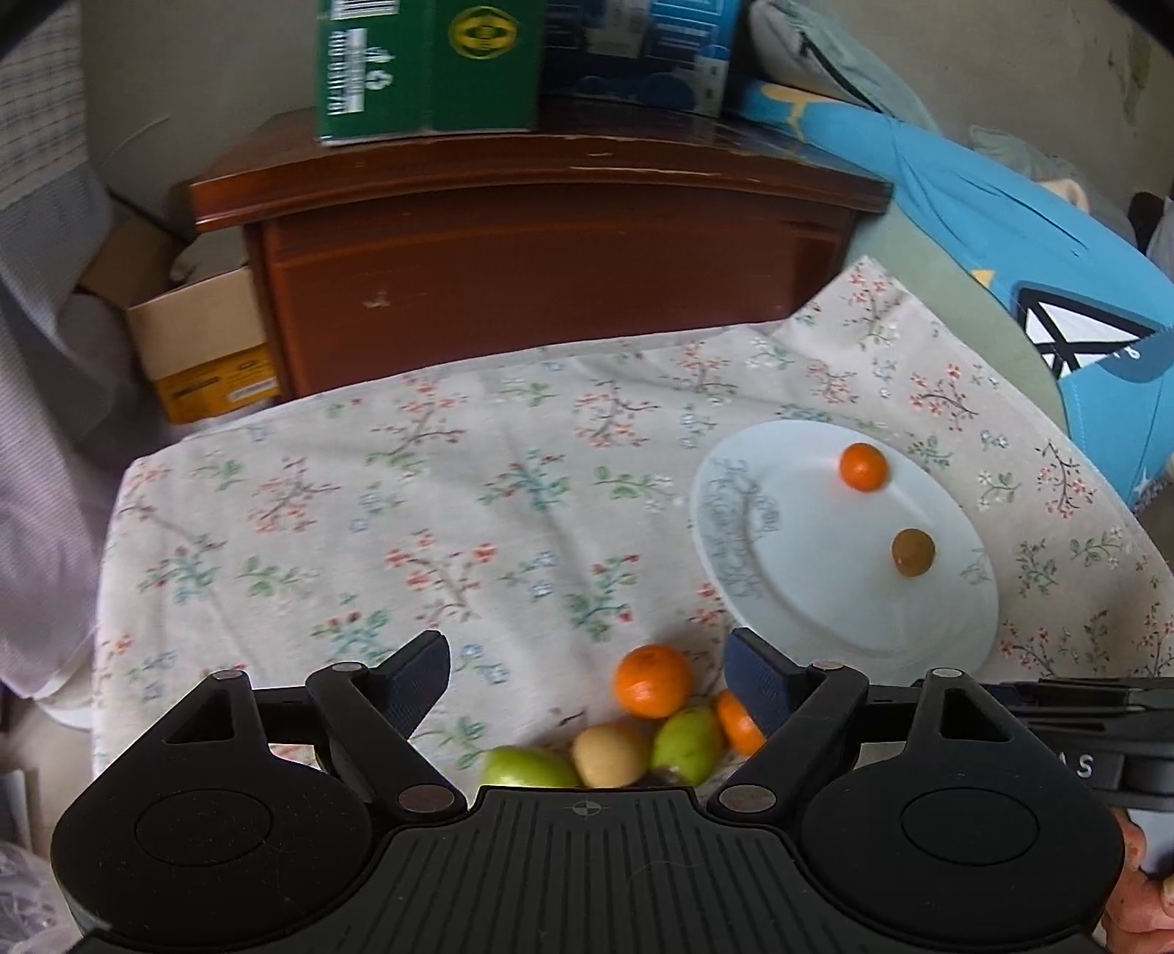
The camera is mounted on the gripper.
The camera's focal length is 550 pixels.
estimated width of the orange @ (x=654, y=677) ... 33 mm
closer one (the orange @ (x=654, y=677), the flowered cloth) ... the orange
nearer the camera, the cardboard box @ (x=401, y=67) or the white plate ... the cardboard box
Euclidean distance the white plate @ (x=797, y=555) to the cardboard box @ (x=401, y=67) ... 331 mm
